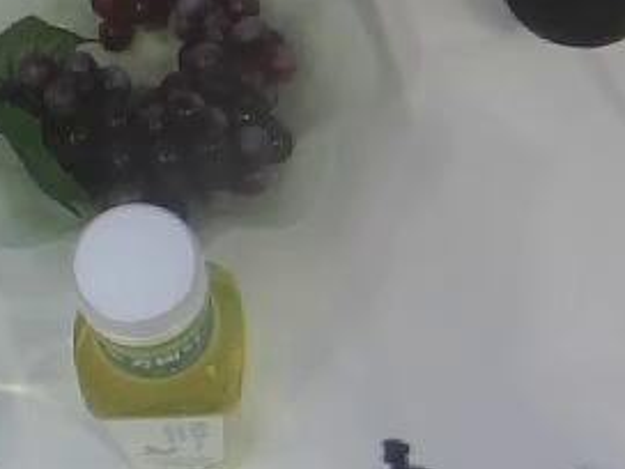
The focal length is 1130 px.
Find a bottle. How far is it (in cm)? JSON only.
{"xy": [159, 325], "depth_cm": 33.3}
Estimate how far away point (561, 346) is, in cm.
51.8
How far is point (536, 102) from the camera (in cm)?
56.6
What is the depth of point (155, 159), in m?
0.505
